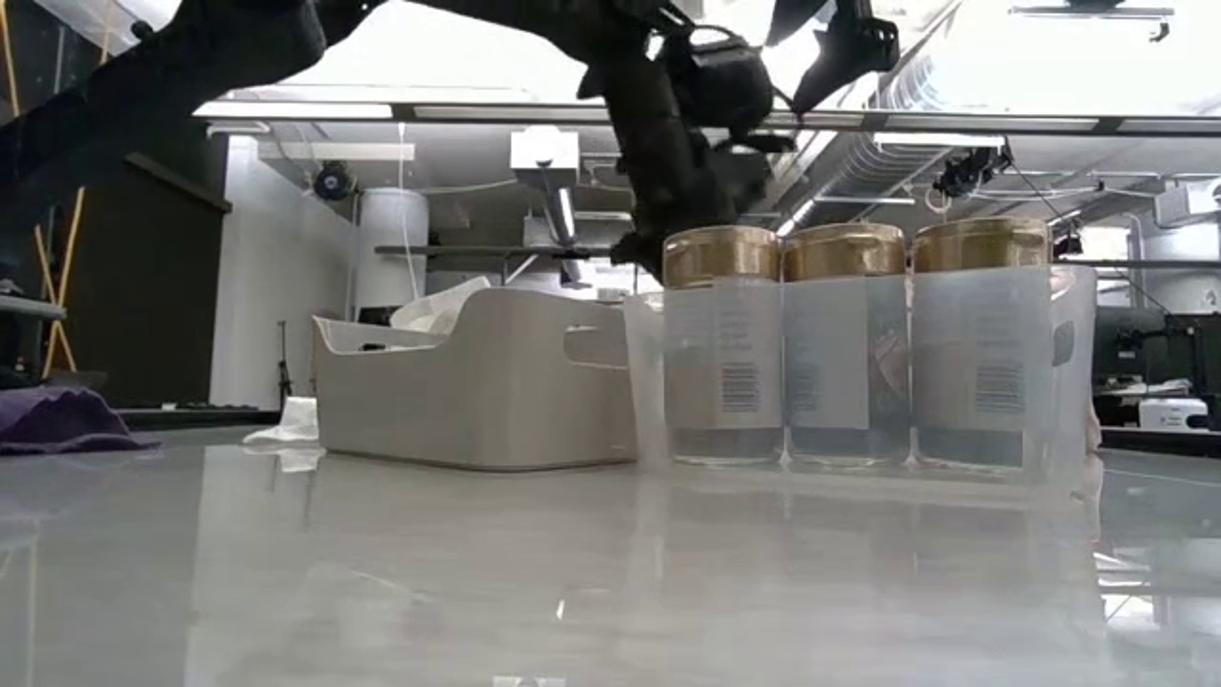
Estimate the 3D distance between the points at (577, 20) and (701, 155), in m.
0.164
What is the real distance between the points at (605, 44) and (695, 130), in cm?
9.9
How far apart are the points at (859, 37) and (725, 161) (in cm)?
16.8
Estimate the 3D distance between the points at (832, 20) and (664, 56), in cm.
13.0
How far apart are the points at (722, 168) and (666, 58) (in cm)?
16.2
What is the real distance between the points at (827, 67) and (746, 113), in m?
0.074
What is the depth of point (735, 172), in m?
0.403
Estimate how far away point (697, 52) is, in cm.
50.8
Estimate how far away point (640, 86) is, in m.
0.473
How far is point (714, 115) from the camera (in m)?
0.504
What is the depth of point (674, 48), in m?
0.494
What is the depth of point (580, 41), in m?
0.494
